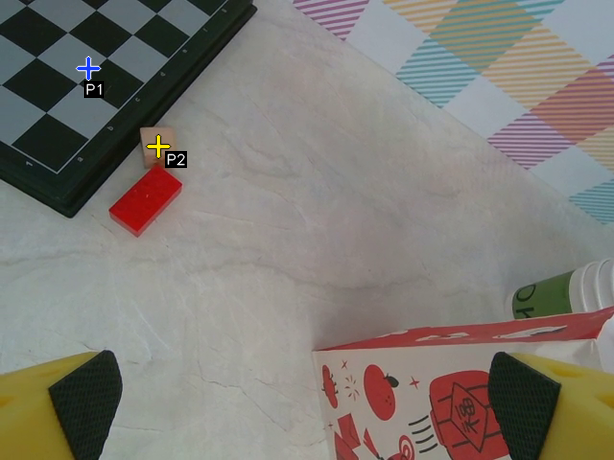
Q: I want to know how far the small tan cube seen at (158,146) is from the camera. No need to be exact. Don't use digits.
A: fourteen inches
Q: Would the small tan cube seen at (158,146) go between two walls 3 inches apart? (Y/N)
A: Y
